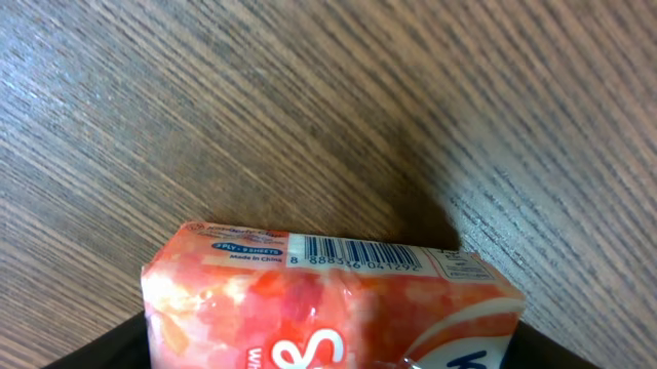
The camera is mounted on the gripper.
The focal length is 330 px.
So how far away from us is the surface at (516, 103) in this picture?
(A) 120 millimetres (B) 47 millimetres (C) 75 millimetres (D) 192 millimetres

(C) 75 millimetres

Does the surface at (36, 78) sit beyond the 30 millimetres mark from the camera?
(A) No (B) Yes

(B) Yes

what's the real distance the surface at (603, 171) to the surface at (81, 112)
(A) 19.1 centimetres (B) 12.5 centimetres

(B) 12.5 centimetres

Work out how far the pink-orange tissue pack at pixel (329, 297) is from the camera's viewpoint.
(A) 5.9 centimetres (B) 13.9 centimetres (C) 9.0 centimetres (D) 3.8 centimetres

(A) 5.9 centimetres

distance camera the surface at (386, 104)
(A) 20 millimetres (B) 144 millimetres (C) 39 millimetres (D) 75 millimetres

(D) 75 millimetres

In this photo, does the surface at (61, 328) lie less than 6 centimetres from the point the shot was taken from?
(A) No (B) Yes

(A) No

